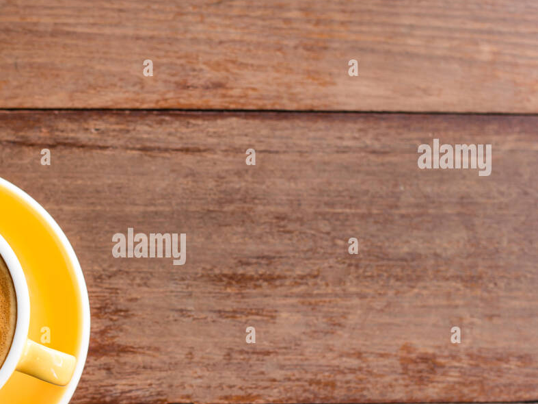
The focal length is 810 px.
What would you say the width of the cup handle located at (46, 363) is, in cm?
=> Something like 1.4 cm.
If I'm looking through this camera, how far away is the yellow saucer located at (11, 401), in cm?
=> It's roughly 38.7 cm from the lens.
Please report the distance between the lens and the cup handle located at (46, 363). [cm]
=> Around 35.1 cm.
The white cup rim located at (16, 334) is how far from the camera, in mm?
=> The white cup rim located at (16, 334) sits about 347 mm away.
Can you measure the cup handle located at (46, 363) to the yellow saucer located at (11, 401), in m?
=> Around 0.047 m, point to point.
